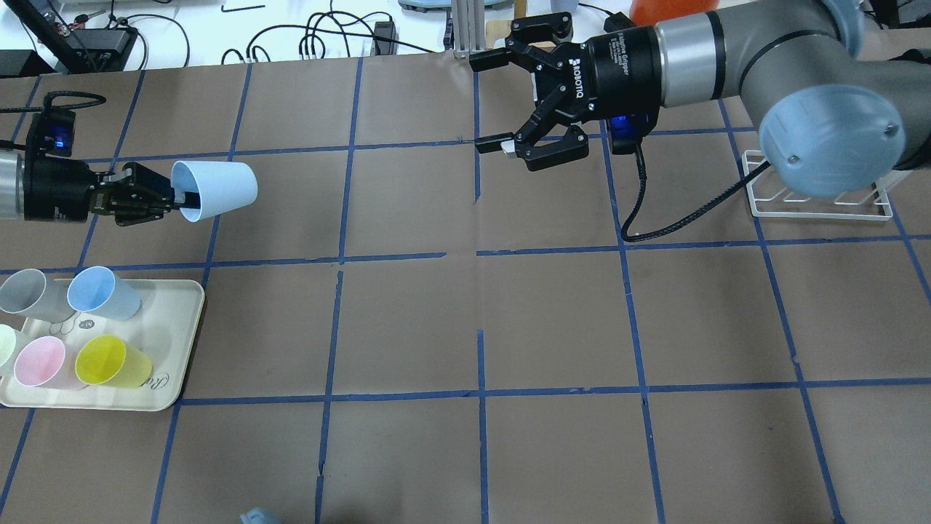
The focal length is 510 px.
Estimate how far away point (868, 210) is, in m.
0.871
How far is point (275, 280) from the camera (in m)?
0.885
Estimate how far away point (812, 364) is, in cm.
77.5
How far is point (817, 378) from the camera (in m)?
0.769
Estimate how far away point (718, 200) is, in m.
0.917
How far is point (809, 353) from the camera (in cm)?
78.5
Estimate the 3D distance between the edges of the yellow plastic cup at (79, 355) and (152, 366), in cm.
10.0
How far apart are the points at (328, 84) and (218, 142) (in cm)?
24.9
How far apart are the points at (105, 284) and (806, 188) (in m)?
0.979
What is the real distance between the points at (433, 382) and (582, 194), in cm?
42.4
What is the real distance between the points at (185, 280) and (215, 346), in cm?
14.0
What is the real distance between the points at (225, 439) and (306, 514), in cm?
17.3
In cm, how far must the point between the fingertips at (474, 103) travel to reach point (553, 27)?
10.3
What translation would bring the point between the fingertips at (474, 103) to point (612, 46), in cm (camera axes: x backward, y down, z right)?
6.5, -2.9, 11.8
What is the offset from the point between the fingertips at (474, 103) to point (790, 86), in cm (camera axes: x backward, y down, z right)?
14.5, 3.3, 22.1
